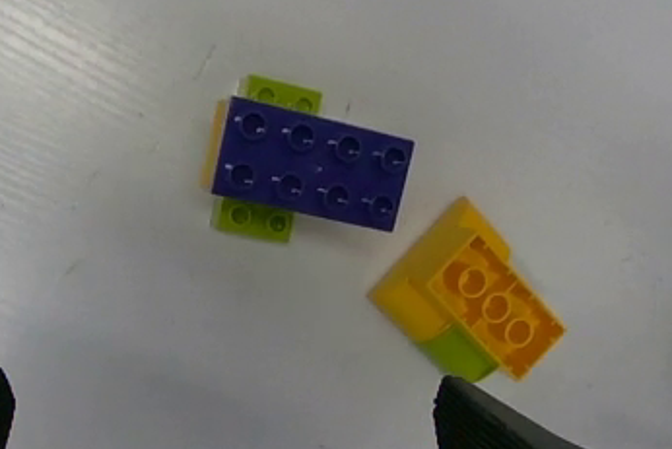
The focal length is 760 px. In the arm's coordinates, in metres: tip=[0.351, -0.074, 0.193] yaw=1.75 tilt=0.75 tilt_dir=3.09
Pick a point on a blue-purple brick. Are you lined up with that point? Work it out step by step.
Blue-purple brick: at (311, 164)
Where the gripper would land, going straight down: (149, 270)
Error right in the picture ≈ 0.046 m
Error up in the picture ≈ 0.045 m
Picture right, in the arm's axes = (cos(yaw), sin(yaw)) = (cos(1.75), sin(1.75)) = (-0.178, 0.984)
Picture up, in the arm's axes = (-sin(yaw), cos(yaw)) = (-0.984, -0.178)
Move = error right × picture right + error up × picture up = 0.046 × (-0.178, 0.984) + 0.045 × (-0.984, -0.178) = (-0.052, 0.037) m
Target = tip + move = (0.351, -0.074) + (-0.052, 0.037) = (0.299, -0.037) m
Length of the move = √((-0.052)² + 0.037²) = 0.064 m
Lined up (within 0.02 m)? 0.064 ≥ 0.02, so no
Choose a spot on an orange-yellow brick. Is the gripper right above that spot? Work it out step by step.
Orange-yellow brick: at (486, 302)
Where the gripper would land, going straight down: (149, 270)
Error right in the picture ≈ 0.136 m
Error up in the picture ≈ -0.010 m
Picture right, in the arm's axes = (cos(yaw), sin(yaw)) = (cos(1.75), sin(1.75)) = (-0.178, 0.984)
Picture up, in the arm's axes = (-sin(yaw), cos(yaw)) = (-0.984, -0.178)
Move = error right × picture right + error up × picture up = 0.136 × (-0.178, 0.984) + (-0.010) × (-0.984, -0.178) = (-0.014, 0.136) m
Target = tip + move = (0.351, -0.074) + (-0.014, 0.136) = (0.337, 0.062) m
Length of the move = √((-0.014)² + 0.136²) = 0.137 m
Lined up (within 0.02 m)? 0.137 ≥ 0.02, so no
